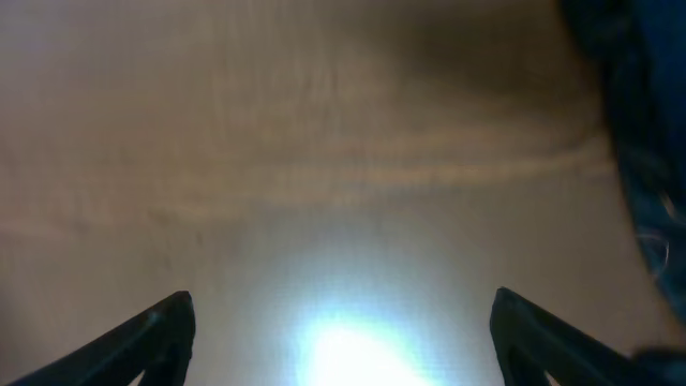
what in-plane offset gets the end effector aligned with the navy garment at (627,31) in the wrist cam view
Give it in metres. A rough figure will do. Tell me briefly. -> Go 0.18 m right and 0.07 m up.
Is the navy garment beyond where the jaws end up after a 0.09 m advance along their pointing direction? -> Yes.
